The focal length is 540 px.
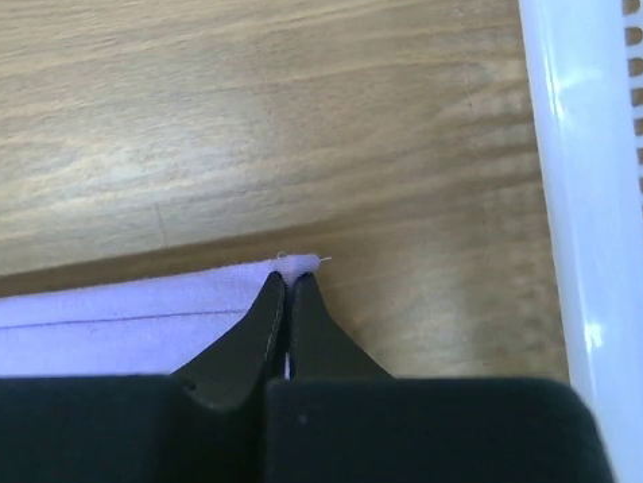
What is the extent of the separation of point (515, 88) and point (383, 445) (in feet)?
0.552

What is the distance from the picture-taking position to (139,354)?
204 millimetres

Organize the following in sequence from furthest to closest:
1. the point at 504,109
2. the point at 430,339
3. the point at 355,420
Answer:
the point at 430,339 → the point at 504,109 → the point at 355,420

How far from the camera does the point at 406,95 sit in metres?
0.180

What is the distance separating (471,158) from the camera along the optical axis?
7.21 inches

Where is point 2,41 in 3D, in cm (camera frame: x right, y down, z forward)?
(-11.7, -7.3, 18.7)

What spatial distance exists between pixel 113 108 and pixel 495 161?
137 mm

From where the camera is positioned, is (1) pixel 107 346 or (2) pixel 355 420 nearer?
(2) pixel 355 420

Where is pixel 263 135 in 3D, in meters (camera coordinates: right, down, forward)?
(-0.021, -0.038, 0.187)

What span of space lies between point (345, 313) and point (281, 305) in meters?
0.086

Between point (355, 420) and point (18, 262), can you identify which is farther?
point (18, 262)

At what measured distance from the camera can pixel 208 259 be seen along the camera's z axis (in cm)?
20.1

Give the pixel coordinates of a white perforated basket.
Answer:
[580,158]

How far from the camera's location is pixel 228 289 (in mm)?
193

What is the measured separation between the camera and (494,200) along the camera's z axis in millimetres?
186

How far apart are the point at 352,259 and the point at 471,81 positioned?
0.243ft

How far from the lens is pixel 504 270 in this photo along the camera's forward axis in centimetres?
19.2

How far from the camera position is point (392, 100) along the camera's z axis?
0.181 meters
